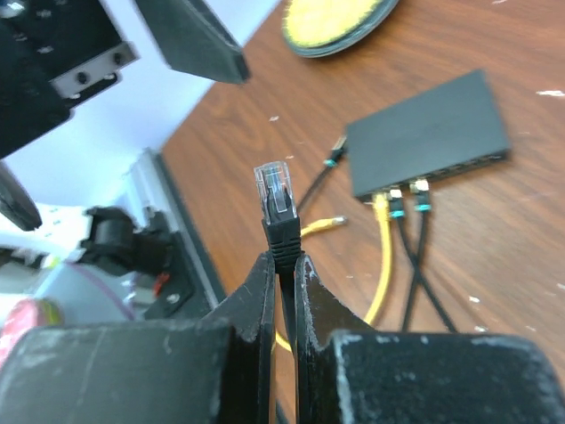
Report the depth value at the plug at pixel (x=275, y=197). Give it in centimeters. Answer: Depth: 12.6 cm.
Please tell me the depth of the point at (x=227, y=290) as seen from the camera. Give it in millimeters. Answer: Depth: 501 mm.
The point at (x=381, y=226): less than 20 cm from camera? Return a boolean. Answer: false
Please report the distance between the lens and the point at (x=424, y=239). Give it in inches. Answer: Estimated at 13.9 in.
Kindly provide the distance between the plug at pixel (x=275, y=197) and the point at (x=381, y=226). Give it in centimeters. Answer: Approximately 28.7 cm.
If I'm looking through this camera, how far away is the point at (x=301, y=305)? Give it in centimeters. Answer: I'd say 9.2 cm.
